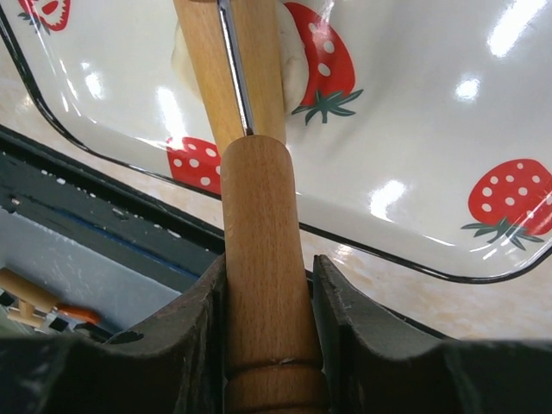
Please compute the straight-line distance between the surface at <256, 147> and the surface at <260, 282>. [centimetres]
Roughly 5.5 centimetres.
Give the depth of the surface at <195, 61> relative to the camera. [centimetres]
Roughly 16.9 centimetres.
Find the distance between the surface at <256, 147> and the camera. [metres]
Roughly 0.142 metres.
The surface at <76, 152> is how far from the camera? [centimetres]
Roughly 33.9 centimetres.
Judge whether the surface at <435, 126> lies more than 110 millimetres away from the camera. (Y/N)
Y.
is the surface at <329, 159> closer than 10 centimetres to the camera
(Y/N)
N.
